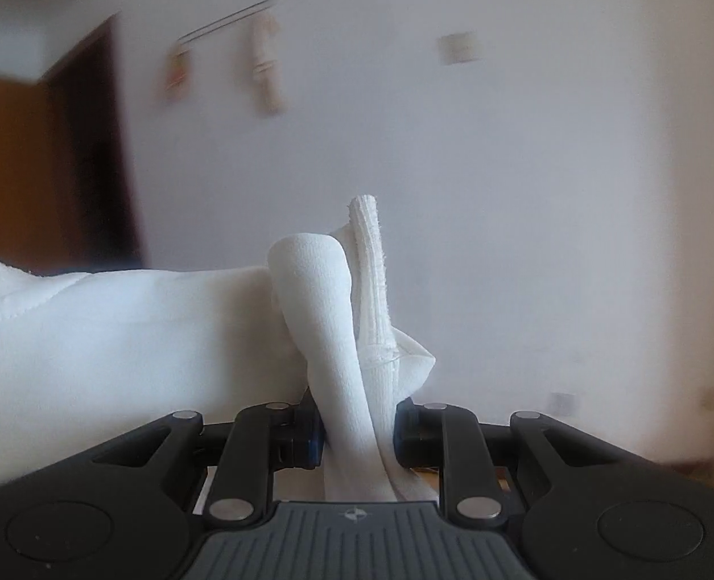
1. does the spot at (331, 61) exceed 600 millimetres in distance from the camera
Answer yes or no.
yes
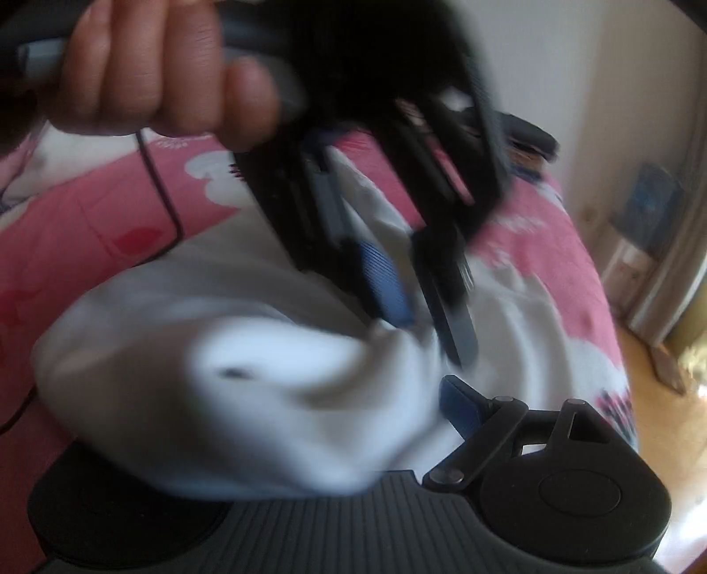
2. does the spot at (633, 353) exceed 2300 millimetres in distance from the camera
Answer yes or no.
no
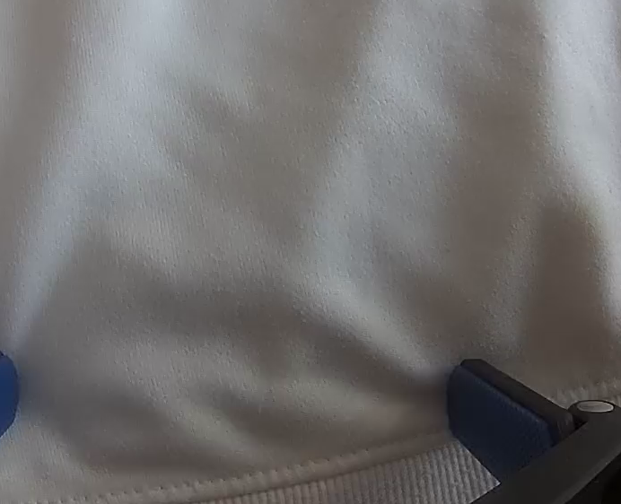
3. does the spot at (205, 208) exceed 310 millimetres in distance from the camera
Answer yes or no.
no
